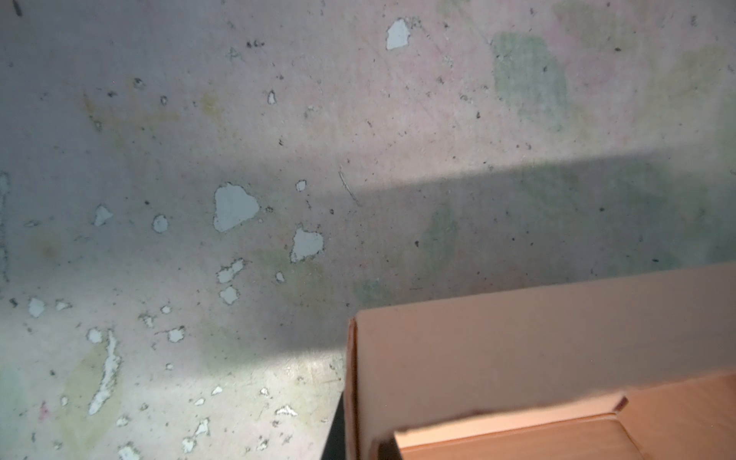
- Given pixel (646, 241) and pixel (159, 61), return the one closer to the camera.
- pixel (159, 61)
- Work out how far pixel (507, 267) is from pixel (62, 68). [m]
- about 0.210 metres
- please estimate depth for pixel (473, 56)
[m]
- about 0.117 metres
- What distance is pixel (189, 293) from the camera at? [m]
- about 0.119 metres
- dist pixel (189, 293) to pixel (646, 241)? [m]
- about 0.235 metres
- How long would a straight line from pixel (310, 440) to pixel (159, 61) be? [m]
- about 0.177 metres
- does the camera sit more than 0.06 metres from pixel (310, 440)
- yes
